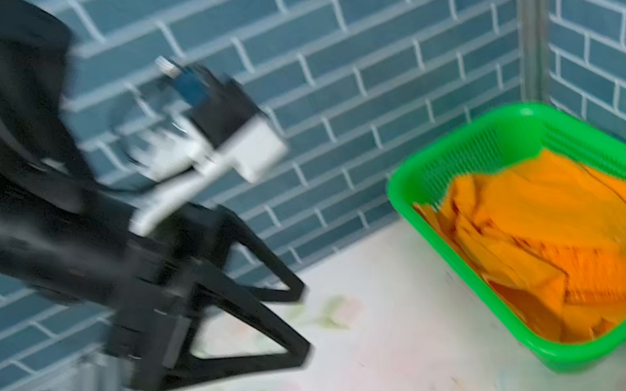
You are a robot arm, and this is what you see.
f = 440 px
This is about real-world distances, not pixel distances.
As the crow flies, the spot at pixel (315,90) to the spot at pixel (405,354) is 35 cm.
Along the camera's viewing axis, the spot at pixel (119,230) is 25 cm out.
The vector from the spot at pixel (517,194) to the spot at pixel (444,348) has a length of 22 cm.
The depth of the spot at pixel (6,177) is 25 cm.
The straight-line distance between the spot at pixel (6,177) and the spot at pixel (173,365) is 11 cm.
Measured from the camera, the spot at pixel (173,365) is 23 cm away.
